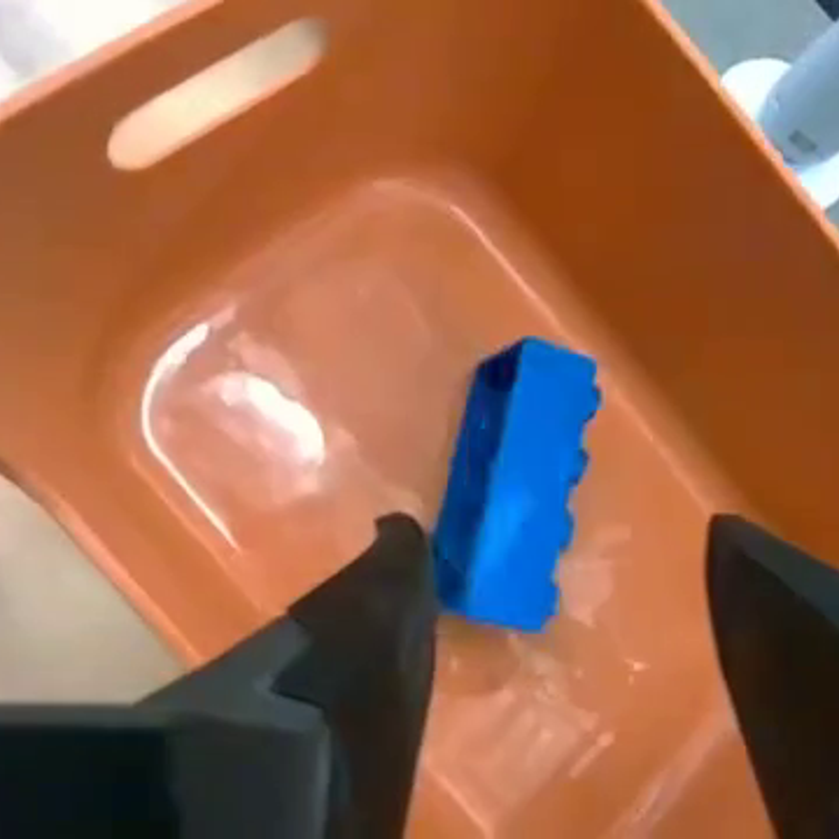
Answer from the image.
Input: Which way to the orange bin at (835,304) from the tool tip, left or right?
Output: The answer is right.
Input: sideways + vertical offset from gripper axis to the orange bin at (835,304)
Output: Move the gripper 6.2cm right and 2.4cm up.
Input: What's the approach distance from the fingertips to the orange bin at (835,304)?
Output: Approx. 6.4cm.
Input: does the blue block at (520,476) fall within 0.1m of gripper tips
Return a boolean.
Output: True
